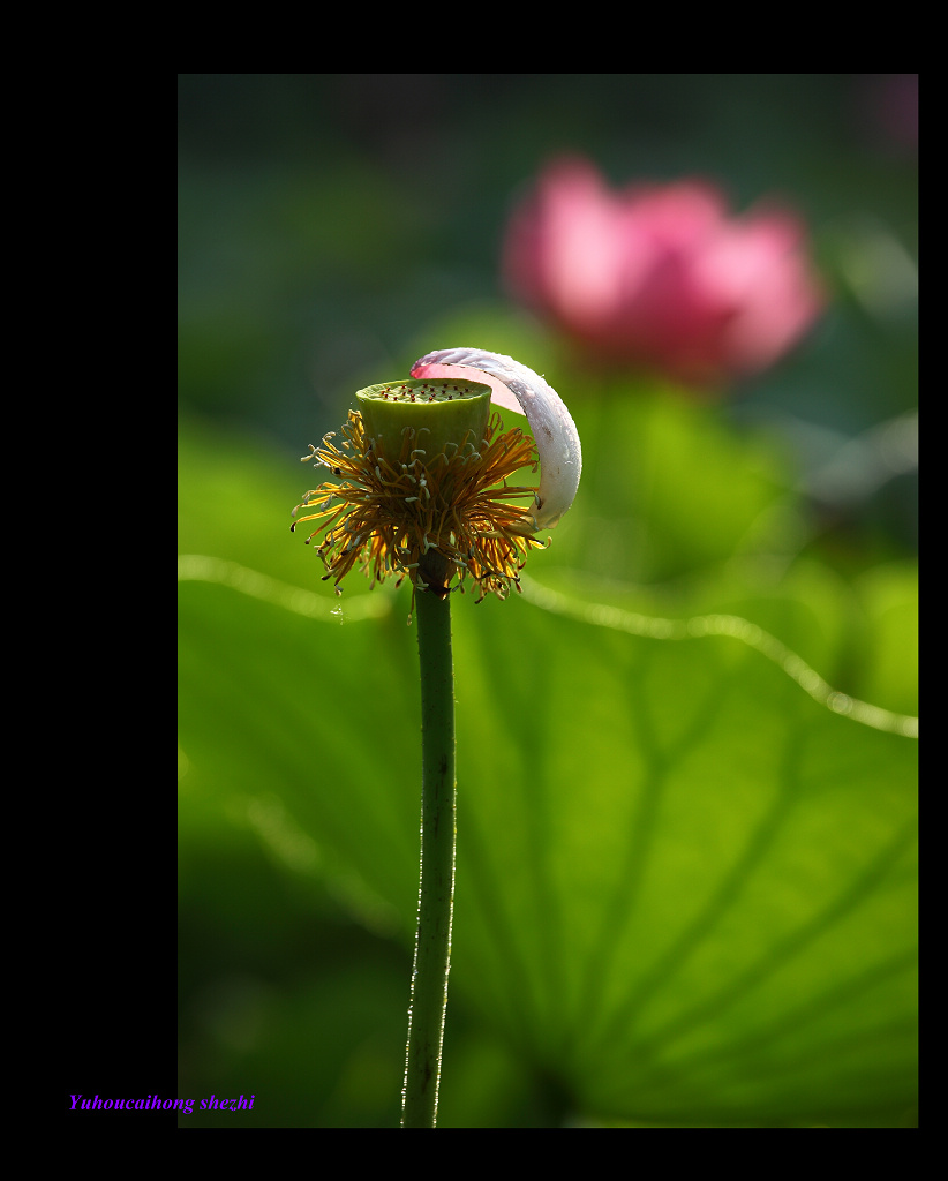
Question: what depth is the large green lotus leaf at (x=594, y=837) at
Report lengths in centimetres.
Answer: 62.0 cm

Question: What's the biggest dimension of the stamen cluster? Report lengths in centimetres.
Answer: 6.6 cm

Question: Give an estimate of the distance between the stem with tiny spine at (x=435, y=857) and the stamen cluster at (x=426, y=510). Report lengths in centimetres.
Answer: 9.6 cm

